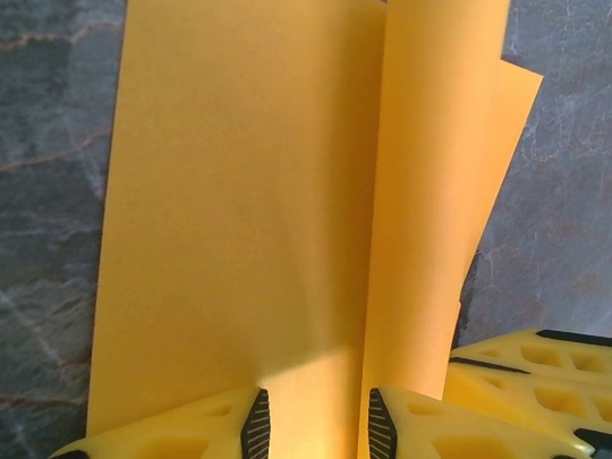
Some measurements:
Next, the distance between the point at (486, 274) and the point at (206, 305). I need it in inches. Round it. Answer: ~4 in
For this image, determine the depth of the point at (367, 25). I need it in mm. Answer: Looks like 79 mm.
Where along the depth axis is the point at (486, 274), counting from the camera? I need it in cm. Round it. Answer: 14 cm, roughly.
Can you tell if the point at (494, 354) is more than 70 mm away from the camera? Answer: Yes.
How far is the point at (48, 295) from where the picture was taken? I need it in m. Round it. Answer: Roughly 0.06 m from the viewpoint.
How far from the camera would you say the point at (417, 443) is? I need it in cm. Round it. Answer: I'd say 7 cm.
